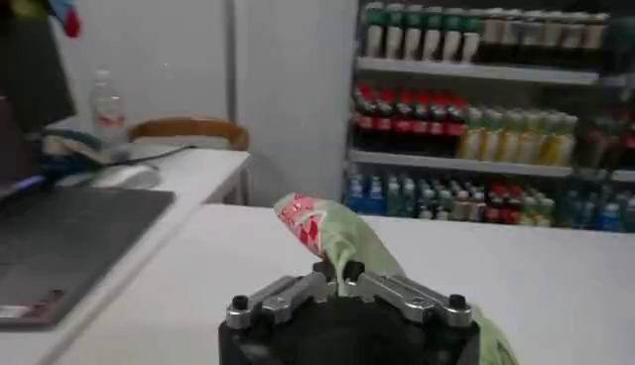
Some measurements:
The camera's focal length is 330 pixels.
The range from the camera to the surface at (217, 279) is 426 mm.
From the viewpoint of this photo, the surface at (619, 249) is 560 mm away.
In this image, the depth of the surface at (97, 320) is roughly 348 mm.
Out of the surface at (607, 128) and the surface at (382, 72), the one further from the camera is the surface at (382, 72).
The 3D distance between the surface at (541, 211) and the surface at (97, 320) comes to 1586 mm.
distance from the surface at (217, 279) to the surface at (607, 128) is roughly 1436 mm
